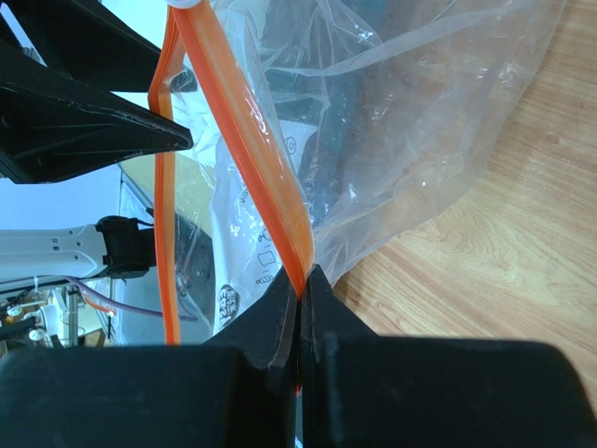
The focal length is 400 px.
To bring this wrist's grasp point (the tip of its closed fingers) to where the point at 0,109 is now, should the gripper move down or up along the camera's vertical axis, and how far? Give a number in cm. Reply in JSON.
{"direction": "up", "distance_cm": 6.4}

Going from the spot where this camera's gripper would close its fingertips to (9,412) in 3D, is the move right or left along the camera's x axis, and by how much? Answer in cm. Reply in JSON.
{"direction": "left", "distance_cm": 2.3}

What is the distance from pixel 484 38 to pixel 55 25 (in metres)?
0.256

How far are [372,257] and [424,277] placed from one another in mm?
56

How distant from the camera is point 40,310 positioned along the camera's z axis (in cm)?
145.4

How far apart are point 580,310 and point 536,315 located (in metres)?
0.027

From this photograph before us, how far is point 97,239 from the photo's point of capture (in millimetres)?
549

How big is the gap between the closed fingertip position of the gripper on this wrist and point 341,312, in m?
0.056

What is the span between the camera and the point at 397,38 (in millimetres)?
298

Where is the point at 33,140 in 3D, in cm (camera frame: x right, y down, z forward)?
(-12.0, -3.8, 18.1)

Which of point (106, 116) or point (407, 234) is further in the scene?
point (407, 234)

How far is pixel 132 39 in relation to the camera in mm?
198

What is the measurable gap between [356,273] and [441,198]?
0.119 m

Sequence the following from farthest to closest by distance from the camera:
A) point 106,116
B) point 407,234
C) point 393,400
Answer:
point 407,234
point 106,116
point 393,400

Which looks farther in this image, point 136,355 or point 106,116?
point 106,116

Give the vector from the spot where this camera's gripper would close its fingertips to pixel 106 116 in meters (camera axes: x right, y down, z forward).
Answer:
(-0.087, -0.066, 0.032)

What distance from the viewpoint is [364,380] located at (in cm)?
3.2

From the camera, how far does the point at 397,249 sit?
0.350 meters

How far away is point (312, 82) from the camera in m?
0.310

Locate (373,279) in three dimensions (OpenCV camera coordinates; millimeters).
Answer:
(70, 52, 375)

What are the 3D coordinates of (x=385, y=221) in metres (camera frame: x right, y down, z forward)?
(0.072, -0.002, 0.332)

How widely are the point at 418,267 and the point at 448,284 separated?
0.095 feet

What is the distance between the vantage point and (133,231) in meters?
0.602

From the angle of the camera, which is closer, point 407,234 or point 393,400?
point 393,400

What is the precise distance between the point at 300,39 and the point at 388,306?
238mm

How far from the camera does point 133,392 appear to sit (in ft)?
0.105

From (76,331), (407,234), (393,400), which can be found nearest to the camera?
(393,400)
